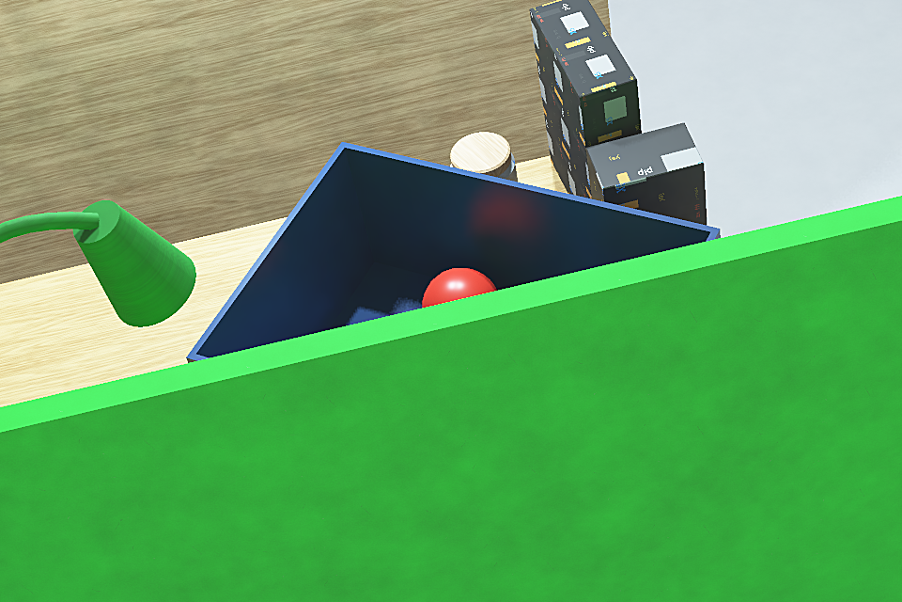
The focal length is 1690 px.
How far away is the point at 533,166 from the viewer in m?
1.886

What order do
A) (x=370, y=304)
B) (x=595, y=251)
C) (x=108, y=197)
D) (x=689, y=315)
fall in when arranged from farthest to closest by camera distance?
1. (x=108, y=197)
2. (x=370, y=304)
3. (x=595, y=251)
4. (x=689, y=315)

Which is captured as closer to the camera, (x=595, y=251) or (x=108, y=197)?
(x=595, y=251)

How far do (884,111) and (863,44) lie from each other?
186mm

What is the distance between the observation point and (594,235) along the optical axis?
5.317 ft

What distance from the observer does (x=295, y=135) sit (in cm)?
224.0

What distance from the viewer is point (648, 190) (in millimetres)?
1624

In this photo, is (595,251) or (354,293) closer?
(595,251)

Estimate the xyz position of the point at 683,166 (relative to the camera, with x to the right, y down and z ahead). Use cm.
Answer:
(22.2, -12.9, 161.5)

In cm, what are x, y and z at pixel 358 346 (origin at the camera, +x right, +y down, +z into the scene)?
(-5.6, 2.7, 101.7)

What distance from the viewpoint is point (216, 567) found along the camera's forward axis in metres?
1.147

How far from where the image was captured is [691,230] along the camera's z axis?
1554mm

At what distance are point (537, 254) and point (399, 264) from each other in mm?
185

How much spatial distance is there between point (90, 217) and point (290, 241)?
0.396 m

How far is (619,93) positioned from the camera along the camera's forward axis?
1640 mm

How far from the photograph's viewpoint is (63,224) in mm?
1253

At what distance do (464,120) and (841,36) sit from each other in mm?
1122

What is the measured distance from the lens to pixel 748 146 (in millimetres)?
2955

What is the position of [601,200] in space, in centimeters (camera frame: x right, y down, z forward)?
(14.6, -9.7, 163.7)

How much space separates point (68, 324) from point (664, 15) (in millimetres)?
1725

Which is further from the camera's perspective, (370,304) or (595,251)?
(370,304)

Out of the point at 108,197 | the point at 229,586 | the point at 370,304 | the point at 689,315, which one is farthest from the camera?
the point at 108,197

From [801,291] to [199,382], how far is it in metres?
0.375
